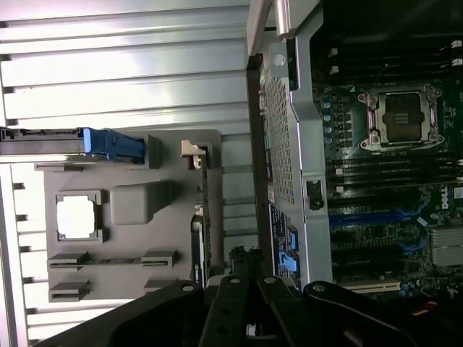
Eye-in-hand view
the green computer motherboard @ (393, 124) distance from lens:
33cm
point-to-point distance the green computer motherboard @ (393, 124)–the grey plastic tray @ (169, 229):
30cm
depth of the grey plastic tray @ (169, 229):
35cm
